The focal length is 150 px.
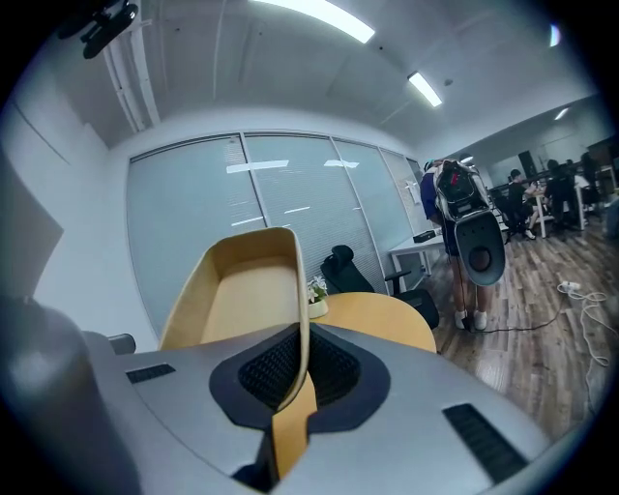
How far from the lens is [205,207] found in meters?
0.931

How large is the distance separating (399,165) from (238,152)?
2.668m

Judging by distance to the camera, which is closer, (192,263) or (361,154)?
(192,263)

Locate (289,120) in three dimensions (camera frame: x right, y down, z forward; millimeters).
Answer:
(-219, -1515, 1359)

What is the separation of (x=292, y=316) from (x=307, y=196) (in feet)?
4.207

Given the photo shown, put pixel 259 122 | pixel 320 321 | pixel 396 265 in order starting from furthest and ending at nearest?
pixel 396 265 → pixel 259 122 → pixel 320 321

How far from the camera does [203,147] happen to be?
94.9cm

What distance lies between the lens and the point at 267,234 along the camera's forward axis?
0.548 ft

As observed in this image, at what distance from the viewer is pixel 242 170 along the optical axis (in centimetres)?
107.5

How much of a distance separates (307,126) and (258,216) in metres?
1.337

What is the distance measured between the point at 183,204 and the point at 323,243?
3.863 ft

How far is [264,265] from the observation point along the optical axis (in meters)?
0.174

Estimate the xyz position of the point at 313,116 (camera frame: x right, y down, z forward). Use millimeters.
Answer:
(70, -1766, 1522)

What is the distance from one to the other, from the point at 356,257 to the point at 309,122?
5.700 feet

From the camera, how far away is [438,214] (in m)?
0.832

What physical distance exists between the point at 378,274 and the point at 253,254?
1622 millimetres

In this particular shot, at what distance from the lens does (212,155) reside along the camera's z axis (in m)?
0.978

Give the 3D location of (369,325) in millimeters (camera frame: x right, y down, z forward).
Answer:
(234, 285, 497)

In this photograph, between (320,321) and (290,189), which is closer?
(320,321)

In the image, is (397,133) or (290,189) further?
(397,133)

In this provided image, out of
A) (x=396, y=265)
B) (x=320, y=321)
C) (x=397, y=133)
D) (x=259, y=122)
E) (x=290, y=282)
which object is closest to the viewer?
(x=290, y=282)

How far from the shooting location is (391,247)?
5.558ft

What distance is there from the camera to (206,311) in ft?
0.453
